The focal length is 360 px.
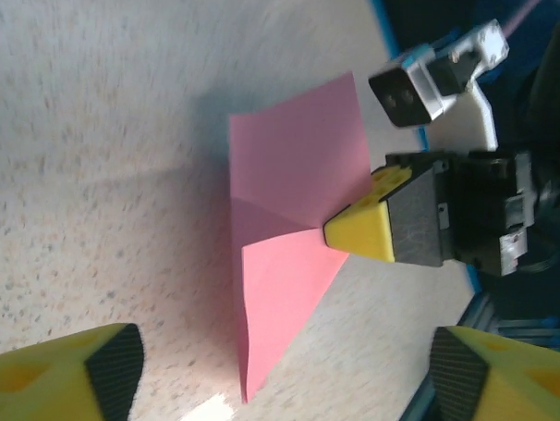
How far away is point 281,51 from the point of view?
416mm

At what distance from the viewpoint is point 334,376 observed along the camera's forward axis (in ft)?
1.142

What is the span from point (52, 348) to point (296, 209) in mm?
156

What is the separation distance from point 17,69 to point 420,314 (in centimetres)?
50.7

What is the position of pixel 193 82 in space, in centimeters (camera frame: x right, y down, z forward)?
(-7.5, -11.1, 31.3)

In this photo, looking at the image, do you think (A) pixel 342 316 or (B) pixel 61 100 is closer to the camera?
(B) pixel 61 100

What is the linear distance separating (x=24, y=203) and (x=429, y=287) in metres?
0.509

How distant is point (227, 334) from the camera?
0.277 m

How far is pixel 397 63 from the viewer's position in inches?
8.16

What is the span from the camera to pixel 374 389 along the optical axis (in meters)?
0.386

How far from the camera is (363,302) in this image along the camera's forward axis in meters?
0.410

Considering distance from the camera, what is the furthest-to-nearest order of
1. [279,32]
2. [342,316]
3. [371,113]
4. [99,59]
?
[371,113], [279,32], [342,316], [99,59]

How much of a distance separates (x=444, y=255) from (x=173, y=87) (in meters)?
0.241

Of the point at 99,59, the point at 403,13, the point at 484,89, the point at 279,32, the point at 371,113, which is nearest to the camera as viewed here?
the point at 99,59

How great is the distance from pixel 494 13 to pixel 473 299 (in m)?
0.494

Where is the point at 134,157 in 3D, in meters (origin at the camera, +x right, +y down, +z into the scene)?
(-0.105, -0.038, 0.259)

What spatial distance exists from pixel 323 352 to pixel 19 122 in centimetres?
30.4

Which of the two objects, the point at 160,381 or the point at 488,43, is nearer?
the point at 488,43

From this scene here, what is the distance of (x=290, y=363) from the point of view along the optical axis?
12.36 inches

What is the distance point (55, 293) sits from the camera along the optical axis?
0.673ft

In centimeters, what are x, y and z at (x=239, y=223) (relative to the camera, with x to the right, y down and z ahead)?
(-2.4, 0.8, 21.7)

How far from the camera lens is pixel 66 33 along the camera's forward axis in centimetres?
24.5

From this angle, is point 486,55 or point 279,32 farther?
point 279,32
